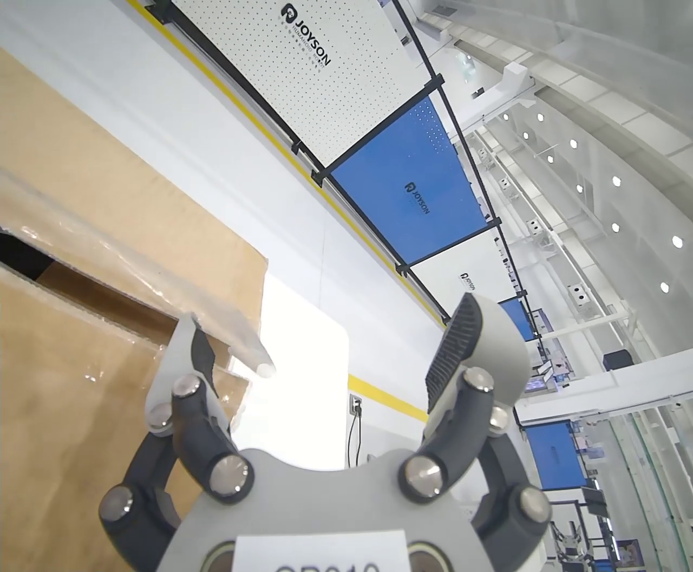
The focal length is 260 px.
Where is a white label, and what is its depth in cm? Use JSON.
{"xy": [357, 551], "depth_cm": 4.6}
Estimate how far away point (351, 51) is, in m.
1.67
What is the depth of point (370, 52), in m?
1.67
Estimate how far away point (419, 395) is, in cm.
232.5
